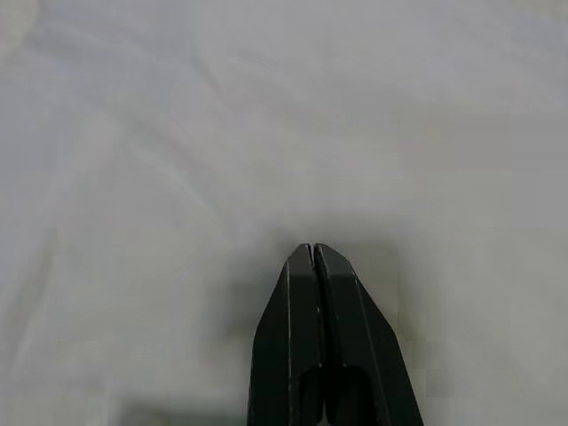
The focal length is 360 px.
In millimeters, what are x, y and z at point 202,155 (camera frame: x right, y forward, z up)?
(-28, 120, 18)

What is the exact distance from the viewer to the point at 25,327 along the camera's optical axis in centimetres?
9.3

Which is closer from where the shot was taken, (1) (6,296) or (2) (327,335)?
(2) (327,335)

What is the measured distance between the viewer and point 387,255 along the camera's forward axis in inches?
4.23

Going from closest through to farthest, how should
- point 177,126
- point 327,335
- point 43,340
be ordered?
point 327,335 < point 43,340 < point 177,126

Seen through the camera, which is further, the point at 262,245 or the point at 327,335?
the point at 262,245

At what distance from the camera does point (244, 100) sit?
0.441 ft

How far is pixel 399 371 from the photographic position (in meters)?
0.064

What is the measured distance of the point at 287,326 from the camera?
6.9cm

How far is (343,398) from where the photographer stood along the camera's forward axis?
0.218 feet

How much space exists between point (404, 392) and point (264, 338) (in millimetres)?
26

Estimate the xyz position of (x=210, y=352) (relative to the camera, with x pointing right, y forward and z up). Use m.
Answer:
(-0.020, 0.094, -0.037)

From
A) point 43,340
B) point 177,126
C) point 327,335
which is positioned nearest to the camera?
point 327,335

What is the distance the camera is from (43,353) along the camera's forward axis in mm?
91

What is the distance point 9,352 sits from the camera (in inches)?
3.56

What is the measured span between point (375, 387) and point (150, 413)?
55 mm

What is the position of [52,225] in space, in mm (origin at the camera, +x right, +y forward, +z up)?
(-68, 104, -4)

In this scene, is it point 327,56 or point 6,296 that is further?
point 327,56

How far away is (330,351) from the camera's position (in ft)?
0.226

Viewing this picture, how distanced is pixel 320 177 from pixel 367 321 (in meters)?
0.058

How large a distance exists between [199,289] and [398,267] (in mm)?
58

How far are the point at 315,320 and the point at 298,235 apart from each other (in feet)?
0.145
